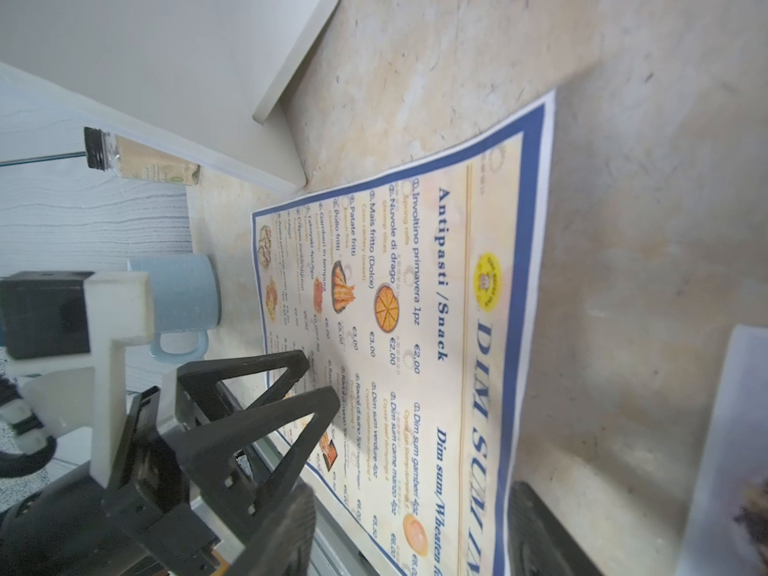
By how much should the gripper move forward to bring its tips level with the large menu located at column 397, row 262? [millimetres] 79 mm
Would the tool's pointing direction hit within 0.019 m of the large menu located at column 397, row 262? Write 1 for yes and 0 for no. 0
